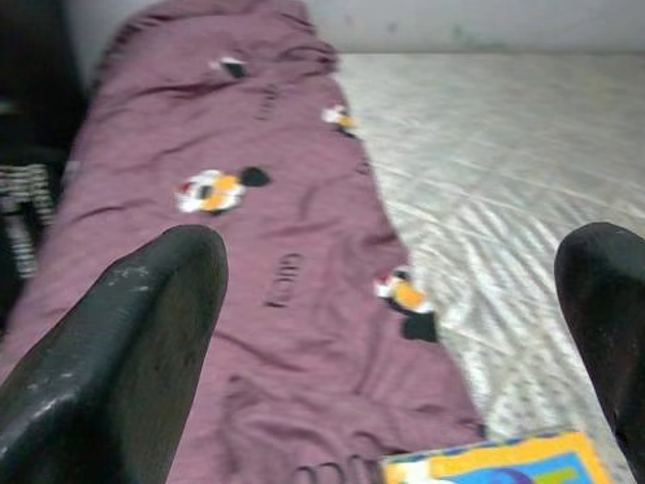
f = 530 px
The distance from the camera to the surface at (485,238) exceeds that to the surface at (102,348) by 62 centimeters.
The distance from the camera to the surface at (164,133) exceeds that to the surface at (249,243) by 22 centimeters.
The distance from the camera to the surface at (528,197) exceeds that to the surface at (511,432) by 32 centimeters.
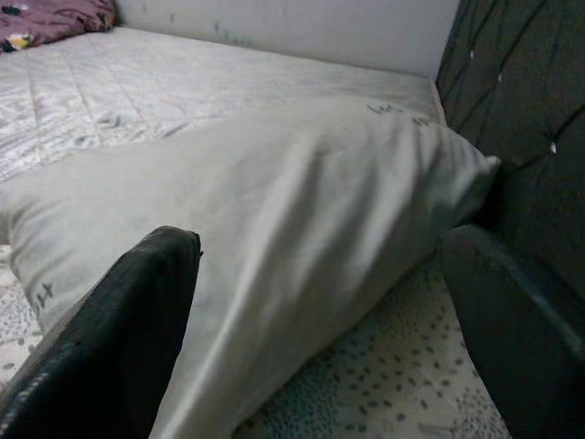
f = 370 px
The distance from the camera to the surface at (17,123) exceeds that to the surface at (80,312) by 64 centimeters.
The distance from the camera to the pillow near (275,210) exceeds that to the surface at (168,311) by 20 centimeters.
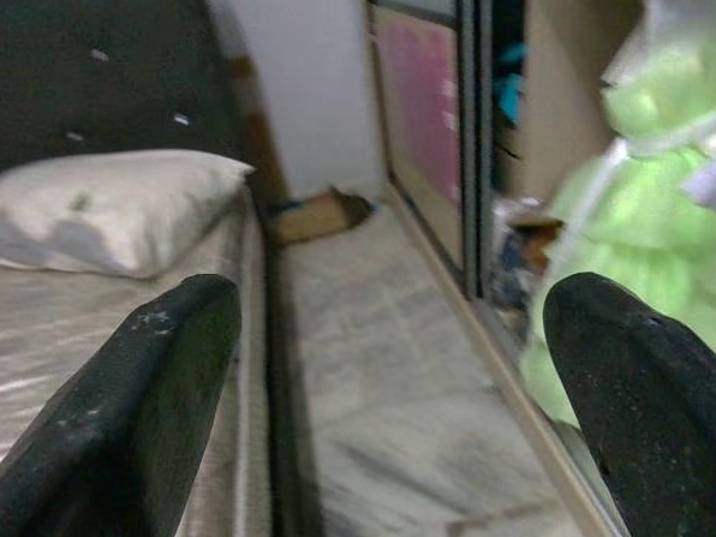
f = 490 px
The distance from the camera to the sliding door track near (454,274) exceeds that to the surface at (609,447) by 116 centimeters.
